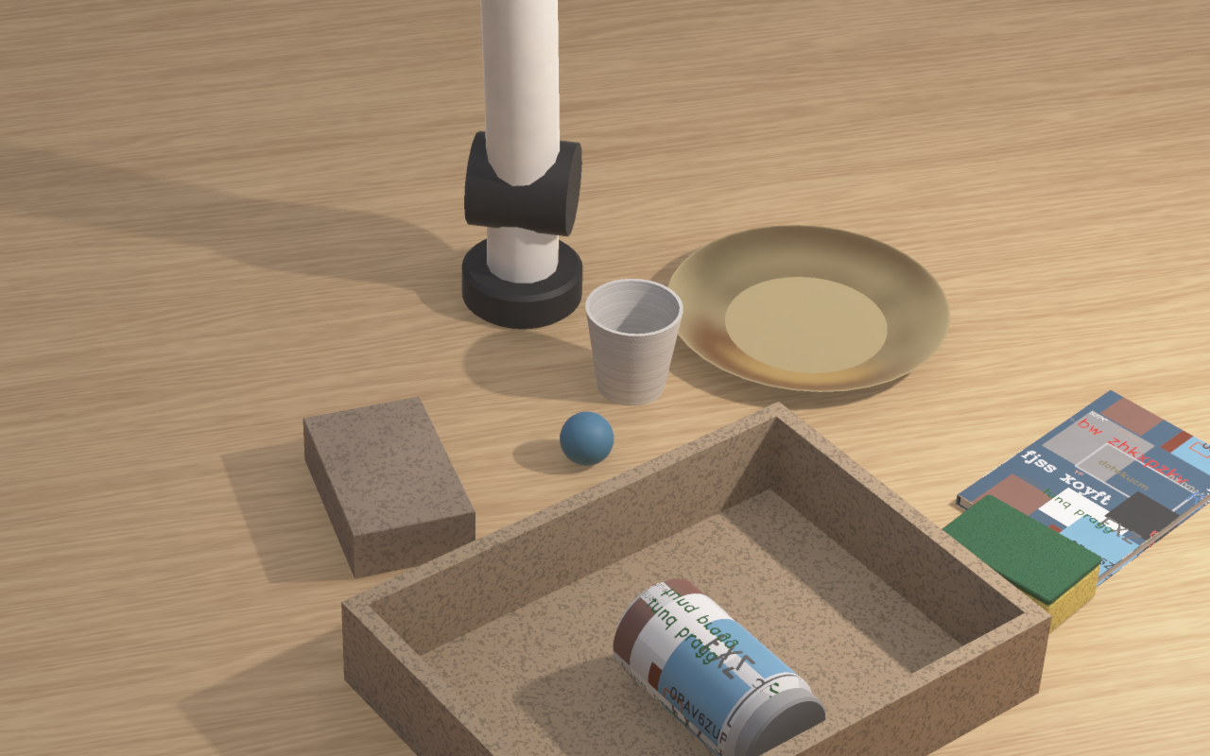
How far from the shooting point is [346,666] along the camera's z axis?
197.3 centimetres

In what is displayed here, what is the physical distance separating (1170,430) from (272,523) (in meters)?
0.721

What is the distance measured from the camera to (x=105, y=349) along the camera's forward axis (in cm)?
228.8

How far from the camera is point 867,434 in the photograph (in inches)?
87.76

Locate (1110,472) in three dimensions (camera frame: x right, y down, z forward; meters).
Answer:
(0.398, 0.075, 2.181)

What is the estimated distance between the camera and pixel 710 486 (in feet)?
6.941

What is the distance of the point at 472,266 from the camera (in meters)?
2.338

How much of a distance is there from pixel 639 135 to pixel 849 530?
0.607 m

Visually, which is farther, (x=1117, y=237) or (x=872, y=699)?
(x=1117, y=237)

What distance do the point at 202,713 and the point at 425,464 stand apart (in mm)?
276

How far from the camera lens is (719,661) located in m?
1.896

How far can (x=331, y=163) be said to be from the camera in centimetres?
252.0

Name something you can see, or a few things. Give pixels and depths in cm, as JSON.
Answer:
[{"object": "jar", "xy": [712, 672], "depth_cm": 189.4}, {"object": "cup", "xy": [632, 338], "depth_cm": 219.4}]

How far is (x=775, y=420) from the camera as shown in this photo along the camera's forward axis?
2.125 metres

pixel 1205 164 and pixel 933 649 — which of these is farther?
pixel 1205 164

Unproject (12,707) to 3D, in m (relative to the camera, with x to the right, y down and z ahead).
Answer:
(-0.418, 0.232, 1.952)

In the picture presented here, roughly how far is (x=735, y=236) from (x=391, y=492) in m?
0.472

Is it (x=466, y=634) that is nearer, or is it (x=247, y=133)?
(x=466, y=634)
